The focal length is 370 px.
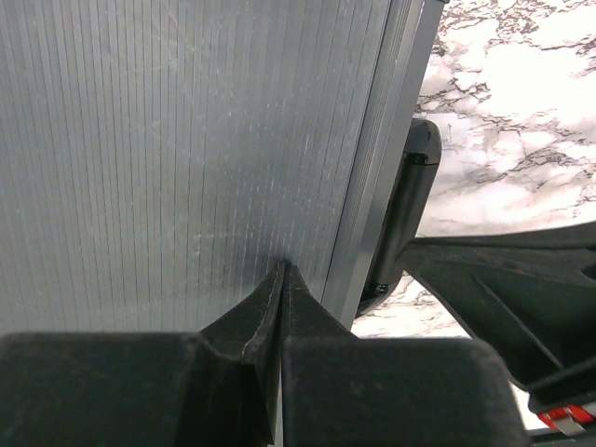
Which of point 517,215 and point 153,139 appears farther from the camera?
point 517,215

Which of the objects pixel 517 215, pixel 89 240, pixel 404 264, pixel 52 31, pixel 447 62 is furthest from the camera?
pixel 517 215

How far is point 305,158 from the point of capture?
5.16 inches

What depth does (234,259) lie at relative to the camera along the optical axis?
0.146 meters

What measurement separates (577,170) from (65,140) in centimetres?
30.3

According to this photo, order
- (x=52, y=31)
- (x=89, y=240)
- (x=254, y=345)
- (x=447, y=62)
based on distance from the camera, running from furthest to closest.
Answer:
1. (x=447, y=62)
2. (x=89, y=240)
3. (x=52, y=31)
4. (x=254, y=345)

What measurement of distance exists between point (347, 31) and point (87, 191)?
0.105 metres

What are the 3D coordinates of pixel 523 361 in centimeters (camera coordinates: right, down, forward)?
(9.8, 5.9, 15.8)

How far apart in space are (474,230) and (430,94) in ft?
0.351

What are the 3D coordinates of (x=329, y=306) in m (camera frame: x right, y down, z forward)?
(0.013, 0.035, 0.160)

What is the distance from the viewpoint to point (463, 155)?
241mm

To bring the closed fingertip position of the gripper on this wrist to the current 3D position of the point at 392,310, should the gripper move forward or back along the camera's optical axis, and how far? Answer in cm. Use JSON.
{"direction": "forward", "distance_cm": 14.6}

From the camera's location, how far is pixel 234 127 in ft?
0.407

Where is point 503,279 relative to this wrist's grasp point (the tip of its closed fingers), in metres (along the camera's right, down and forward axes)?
(0.091, 0.003, 0.002)

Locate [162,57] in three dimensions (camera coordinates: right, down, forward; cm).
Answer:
(-4.3, -5.4, 11.4)

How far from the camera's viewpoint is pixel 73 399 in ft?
0.101

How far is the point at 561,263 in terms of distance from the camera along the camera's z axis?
135 mm

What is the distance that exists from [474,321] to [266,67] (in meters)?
0.143

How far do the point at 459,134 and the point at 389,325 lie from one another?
15.9 centimetres

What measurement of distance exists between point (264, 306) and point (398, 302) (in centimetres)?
21.6

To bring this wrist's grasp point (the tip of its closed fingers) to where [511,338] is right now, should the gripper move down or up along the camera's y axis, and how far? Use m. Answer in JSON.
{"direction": "down", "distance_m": 0.030}

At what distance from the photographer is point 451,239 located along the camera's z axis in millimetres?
170

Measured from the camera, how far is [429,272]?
0.175m

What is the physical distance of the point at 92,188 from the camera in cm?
13.0

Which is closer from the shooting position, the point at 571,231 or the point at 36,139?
the point at 36,139

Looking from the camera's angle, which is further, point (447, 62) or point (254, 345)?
point (447, 62)

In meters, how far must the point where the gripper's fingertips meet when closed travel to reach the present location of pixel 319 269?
0.015
